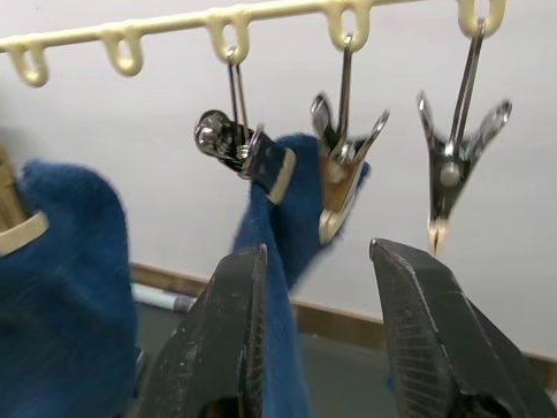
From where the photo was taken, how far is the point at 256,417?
0.223 feet

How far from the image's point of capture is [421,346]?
2.86 inches

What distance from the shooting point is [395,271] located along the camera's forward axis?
0.09 m

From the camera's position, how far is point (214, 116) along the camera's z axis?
250mm

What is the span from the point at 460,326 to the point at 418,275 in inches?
0.52

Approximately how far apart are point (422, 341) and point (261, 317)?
2.8 cm

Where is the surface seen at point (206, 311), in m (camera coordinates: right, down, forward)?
(-0.012, 0.017, 0.075)

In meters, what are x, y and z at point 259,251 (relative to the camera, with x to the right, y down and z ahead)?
(-0.004, 0.009, 0.096)

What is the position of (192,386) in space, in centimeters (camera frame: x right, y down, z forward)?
(-1.2, 2.4, 6.2)

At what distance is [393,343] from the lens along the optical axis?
9.0cm

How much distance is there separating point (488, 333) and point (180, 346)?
48mm

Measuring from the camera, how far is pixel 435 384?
0.219 ft

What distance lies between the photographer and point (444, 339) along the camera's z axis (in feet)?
0.22

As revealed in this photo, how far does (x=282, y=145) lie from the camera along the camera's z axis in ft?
0.91

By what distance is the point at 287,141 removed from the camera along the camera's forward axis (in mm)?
281
